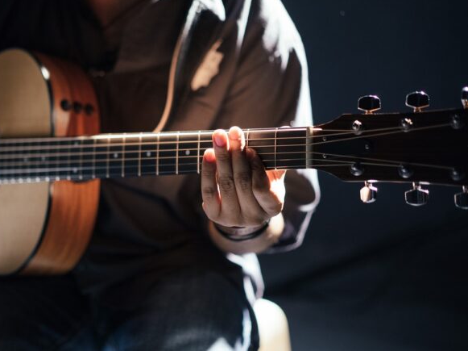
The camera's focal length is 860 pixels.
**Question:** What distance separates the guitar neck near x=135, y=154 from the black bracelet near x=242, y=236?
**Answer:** Approx. 18.5 cm.

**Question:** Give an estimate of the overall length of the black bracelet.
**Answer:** Approx. 6.1 cm.

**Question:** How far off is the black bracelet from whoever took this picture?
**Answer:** Approx. 113.7 cm.

